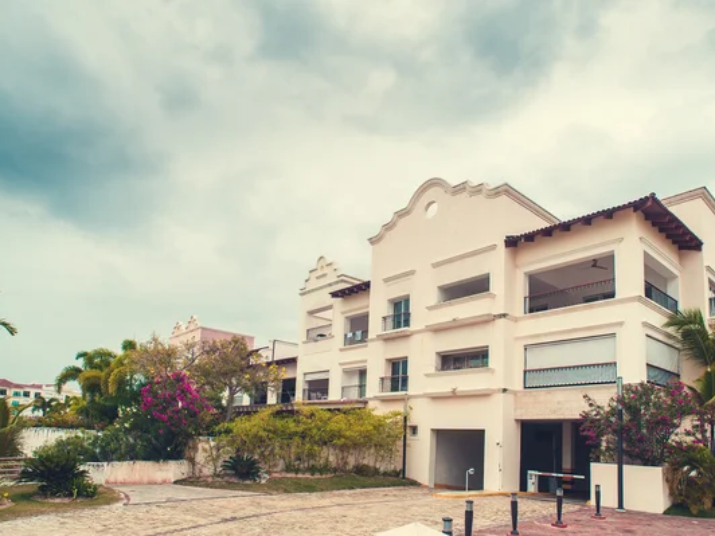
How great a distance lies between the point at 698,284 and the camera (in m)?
25.6

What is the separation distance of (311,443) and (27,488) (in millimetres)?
11092

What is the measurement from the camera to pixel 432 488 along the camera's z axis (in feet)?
87.2

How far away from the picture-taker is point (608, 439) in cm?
2064

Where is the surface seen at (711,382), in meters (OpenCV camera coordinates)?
(11.29, 3.64, 21.02)

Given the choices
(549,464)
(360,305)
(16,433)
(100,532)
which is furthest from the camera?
(360,305)

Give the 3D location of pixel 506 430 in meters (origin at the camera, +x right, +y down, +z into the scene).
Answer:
(5.54, 6.07, 24.65)

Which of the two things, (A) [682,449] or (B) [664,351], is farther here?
(B) [664,351]

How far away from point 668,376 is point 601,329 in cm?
321

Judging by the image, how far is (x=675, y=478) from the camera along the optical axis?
18.8 meters

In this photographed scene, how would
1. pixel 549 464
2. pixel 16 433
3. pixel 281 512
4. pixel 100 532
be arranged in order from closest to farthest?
1. pixel 100 532
2. pixel 281 512
3. pixel 16 433
4. pixel 549 464

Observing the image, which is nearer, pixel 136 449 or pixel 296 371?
pixel 136 449

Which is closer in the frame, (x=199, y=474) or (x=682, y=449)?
(x=682, y=449)

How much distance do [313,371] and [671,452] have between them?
2091 cm

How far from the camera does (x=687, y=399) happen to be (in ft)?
63.9

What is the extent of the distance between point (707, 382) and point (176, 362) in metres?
22.2

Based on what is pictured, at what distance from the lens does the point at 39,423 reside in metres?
39.2

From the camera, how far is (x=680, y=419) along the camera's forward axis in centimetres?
1940

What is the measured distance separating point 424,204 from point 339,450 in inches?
456

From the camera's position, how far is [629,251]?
22914mm

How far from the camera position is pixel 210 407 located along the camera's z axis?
2537 cm

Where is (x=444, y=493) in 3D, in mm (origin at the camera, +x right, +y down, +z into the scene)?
(2985, 7773, 22737)

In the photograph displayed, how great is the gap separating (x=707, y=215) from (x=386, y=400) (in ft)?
50.8
